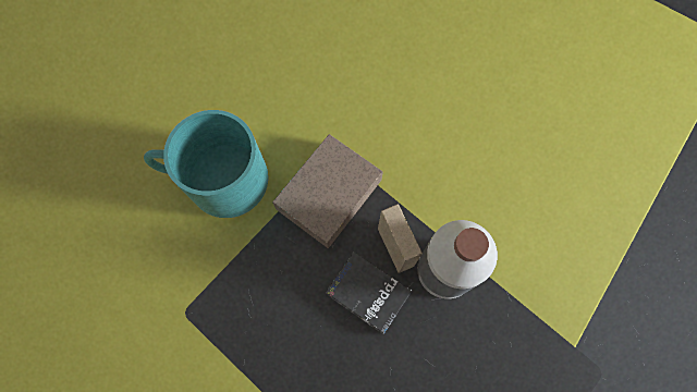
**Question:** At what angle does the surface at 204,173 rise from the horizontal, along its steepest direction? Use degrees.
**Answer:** 0

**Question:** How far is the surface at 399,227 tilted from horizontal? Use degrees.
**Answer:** 0

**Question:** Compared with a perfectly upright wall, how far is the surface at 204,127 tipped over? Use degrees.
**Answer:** 0

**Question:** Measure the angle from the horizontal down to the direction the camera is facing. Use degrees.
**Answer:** 73

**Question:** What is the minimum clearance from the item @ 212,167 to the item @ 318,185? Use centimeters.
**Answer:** 2

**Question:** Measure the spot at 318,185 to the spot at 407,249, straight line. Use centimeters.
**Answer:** 14

